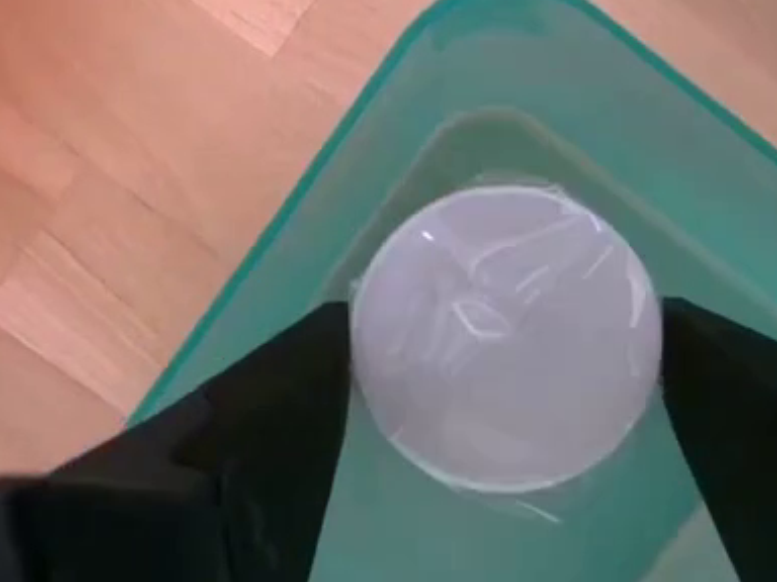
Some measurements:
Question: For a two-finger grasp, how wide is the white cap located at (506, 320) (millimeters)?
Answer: The span of the white cap located at (506, 320) from edge to edge is 43 millimetres.

